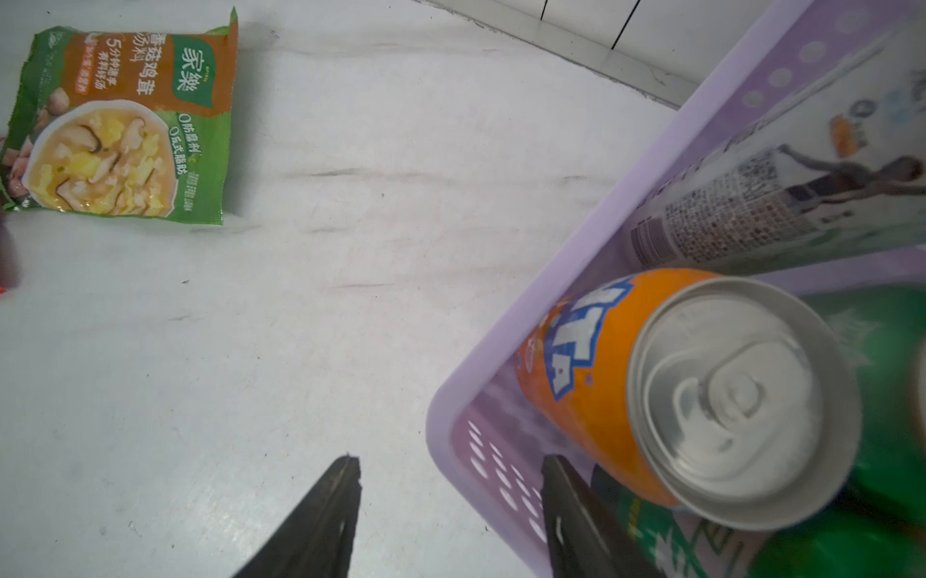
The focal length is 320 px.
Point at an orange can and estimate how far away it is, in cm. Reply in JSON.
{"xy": [574, 356], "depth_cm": 9.9}
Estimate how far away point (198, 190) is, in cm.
19.6
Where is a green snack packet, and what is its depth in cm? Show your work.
Pixel: (117, 143)
Opposite edges: (110, 215), (123, 33)
Apparent size = sqrt((123 - 110)^2 + (215 - 33)^2) = 182 px
Real size ≈ 11.5 cm
Depth = focal length * real size / apparent size = 320 * 11.5 / 182 = 20.2 cm
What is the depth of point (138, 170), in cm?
20.0
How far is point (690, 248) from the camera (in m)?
0.144
